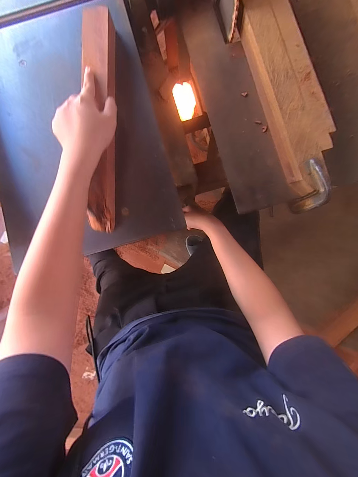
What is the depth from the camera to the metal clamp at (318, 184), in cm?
41.3
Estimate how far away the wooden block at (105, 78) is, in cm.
36.2
